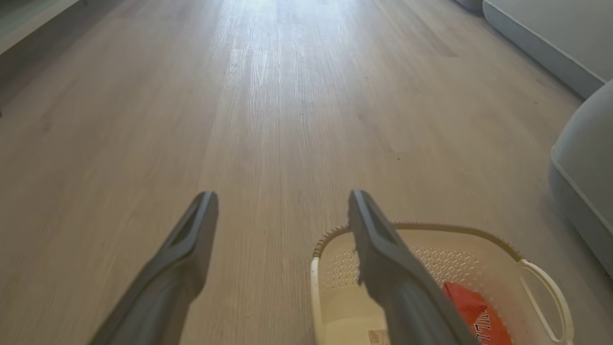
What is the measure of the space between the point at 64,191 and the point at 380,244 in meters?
0.83

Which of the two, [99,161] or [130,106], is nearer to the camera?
[99,161]

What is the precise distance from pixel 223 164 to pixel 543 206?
0.74m

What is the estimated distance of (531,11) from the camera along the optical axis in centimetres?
126.0

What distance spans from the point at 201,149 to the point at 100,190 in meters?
0.24

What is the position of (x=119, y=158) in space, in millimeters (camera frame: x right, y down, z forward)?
(-460, -35, 786)

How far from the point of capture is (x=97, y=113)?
91.0cm

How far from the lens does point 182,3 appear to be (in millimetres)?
1616

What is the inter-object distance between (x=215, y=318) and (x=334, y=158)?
0.46 metres

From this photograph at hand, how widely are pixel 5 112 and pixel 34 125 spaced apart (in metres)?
0.14

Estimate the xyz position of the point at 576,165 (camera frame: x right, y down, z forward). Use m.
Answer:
(0.508, -0.013, 0.630)

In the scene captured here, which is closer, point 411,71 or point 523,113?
point 523,113

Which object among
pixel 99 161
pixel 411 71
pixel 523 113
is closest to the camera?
pixel 99 161

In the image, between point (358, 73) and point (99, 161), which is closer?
point (99, 161)

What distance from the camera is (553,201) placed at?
2.536 ft

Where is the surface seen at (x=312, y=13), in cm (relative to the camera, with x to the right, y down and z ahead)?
(2.8, -78.7, 160.1)

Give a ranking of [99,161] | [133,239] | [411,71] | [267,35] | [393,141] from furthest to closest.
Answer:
[267,35] > [411,71] > [393,141] > [99,161] > [133,239]

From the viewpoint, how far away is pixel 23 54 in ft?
3.73

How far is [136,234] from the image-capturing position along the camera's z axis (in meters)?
0.64

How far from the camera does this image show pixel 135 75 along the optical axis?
3.518ft

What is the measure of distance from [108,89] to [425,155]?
967mm

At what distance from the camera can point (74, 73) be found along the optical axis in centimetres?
106.2

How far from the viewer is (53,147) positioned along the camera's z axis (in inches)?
31.45
